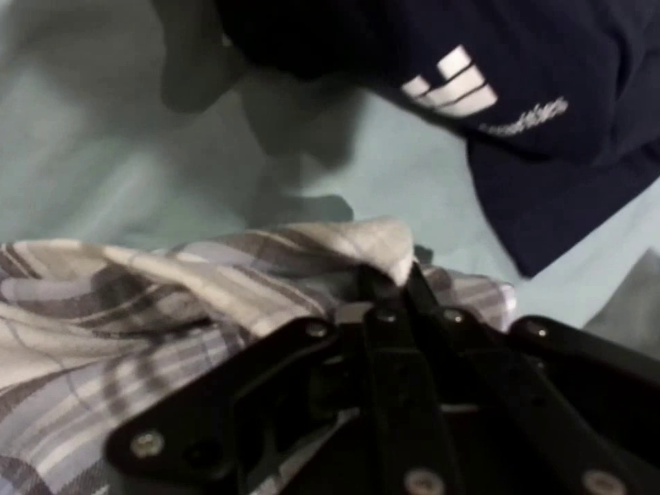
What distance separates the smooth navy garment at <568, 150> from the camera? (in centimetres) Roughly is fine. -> 23 centimetres.
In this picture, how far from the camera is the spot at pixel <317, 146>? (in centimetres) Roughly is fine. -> 24 centimetres.
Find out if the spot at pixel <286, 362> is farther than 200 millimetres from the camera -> No.
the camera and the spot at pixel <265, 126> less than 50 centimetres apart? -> Yes.
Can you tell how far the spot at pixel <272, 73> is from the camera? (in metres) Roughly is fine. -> 0.24 metres.
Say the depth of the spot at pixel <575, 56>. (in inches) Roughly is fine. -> 8 inches.
